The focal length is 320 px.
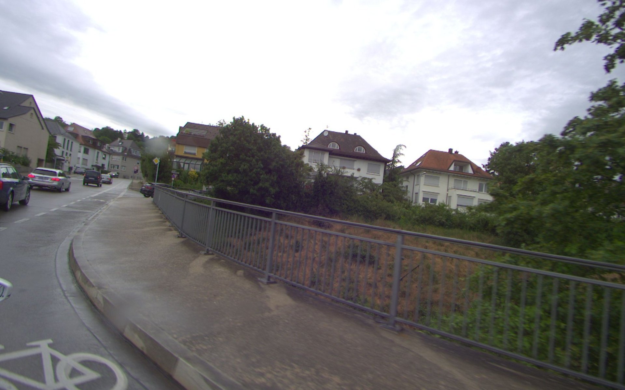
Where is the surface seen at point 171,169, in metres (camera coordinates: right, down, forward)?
(-21.55, -4.95, 48.65)

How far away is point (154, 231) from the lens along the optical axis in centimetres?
943

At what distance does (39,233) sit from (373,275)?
79.4ft

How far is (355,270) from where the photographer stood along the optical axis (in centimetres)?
2817

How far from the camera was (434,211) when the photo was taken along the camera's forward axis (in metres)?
37.6

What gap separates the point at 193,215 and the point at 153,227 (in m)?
2.94

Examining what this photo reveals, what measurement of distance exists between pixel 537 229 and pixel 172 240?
8093 mm

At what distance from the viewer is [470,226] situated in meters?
37.5

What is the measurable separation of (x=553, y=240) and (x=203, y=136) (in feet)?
175

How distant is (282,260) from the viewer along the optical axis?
27717mm

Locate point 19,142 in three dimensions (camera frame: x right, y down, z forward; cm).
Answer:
(-4485, -904, 4885)

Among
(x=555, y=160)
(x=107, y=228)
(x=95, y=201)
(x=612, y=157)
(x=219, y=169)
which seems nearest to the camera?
(x=612, y=157)

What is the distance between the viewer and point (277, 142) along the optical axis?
29564 mm

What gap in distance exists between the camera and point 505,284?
197 inches

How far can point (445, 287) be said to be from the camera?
28470mm

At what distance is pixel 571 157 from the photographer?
495 cm

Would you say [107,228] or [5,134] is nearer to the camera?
[107,228]

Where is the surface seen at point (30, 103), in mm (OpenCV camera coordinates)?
(-46824, -15953, 53139)

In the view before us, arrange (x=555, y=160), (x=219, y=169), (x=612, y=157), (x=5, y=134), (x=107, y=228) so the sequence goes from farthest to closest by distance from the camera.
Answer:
(x=5, y=134) → (x=219, y=169) → (x=107, y=228) → (x=555, y=160) → (x=612, y=157)

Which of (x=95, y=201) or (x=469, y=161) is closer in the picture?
(x=95, y=201)

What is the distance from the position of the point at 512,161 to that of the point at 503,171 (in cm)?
134

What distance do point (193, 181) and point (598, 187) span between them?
48408mm

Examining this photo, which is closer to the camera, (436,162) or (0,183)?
(0,183)
